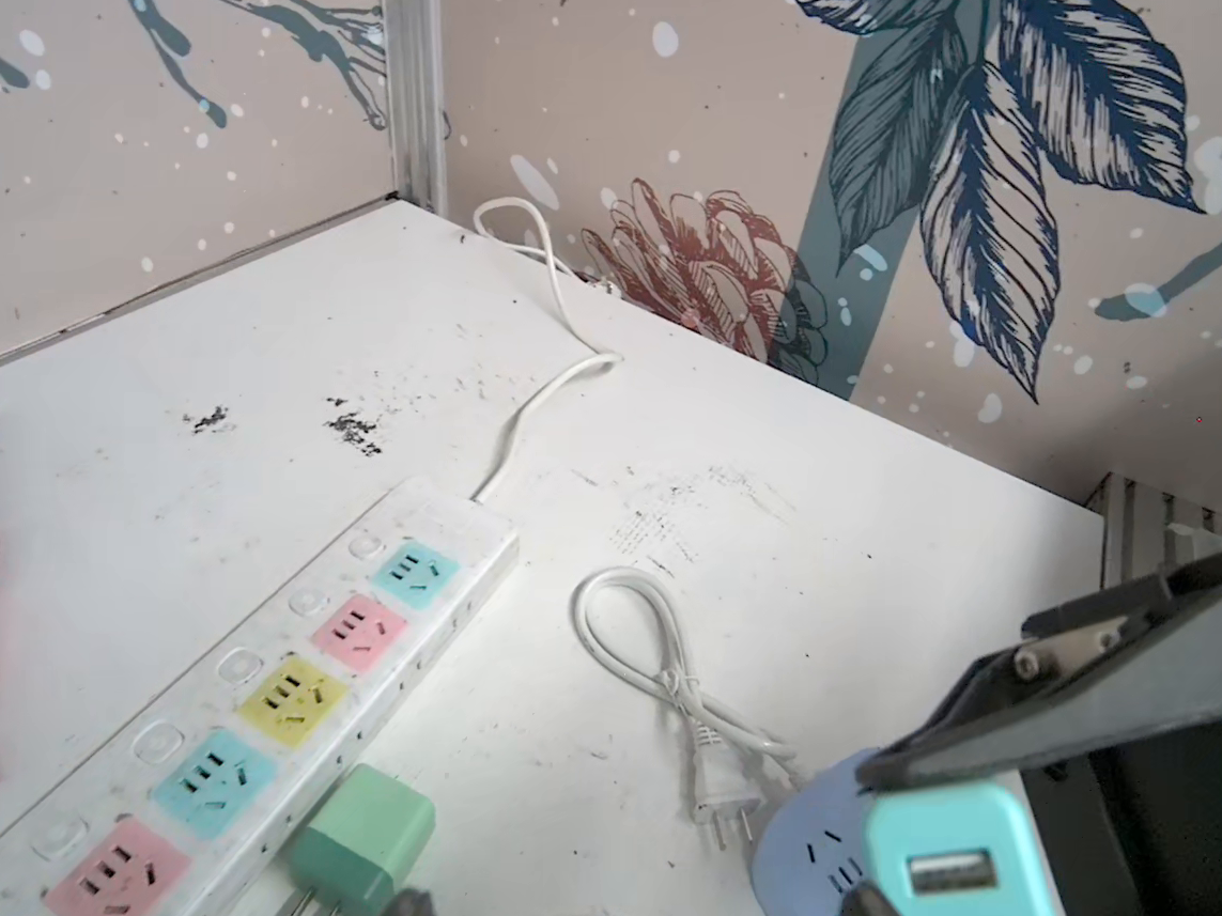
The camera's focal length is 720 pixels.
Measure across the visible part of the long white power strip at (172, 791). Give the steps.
Actual size ≈ 8.2 cm
Opposite edges: (118, 732), (252, 879)
Size in the image = √((252 − 118)² + (879 − 732)²) = 199 px
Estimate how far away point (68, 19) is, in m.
0.484
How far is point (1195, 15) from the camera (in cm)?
42.0
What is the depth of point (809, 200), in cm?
59.5
